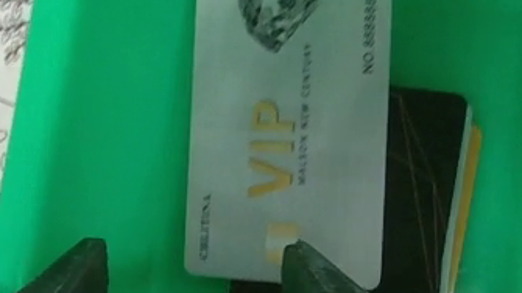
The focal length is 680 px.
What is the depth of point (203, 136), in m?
0.190
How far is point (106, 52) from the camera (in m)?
0.148
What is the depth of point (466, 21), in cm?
18.3
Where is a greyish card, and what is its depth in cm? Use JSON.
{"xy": [293, 27], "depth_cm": 18.4}
